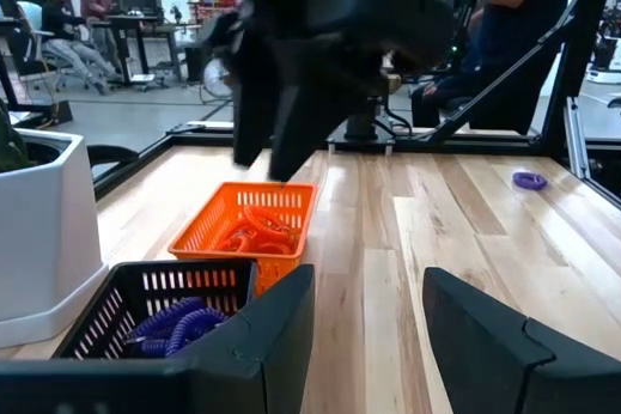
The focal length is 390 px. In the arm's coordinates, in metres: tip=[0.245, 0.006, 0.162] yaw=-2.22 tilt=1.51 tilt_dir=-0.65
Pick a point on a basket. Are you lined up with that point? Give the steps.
Basket: at (288, 199)
Spot straight below the gripper: below the image
Offset right in the image ≈ -0.071 m
Offset up in the image ≈ 0.324 m
Image right, in the arm's axes = (cos(yaw), sin(yaw)) = (cos(-2.22), sin(-2.22)) = (-0.605, -0.797)
Image up, in the arm's axes = (-sin(yaw), cos(yaw)) = (0.797, -0.605)
Move = offset right × image right + offset up × image up = -0.071 × (-0.605, -0.797) + 0.324 × (0.797, -0.605) = (0.301, -0.139) m
New position = tip + move = (0.245, 0.006) + (0.301, -0.139) = (0.546, -0.133) m
Distance to move = √(0.301² + (-0.139)²) = 0.332 m
Lined up (within 0.02 m)? 0.332 ≥ 0.02, so no
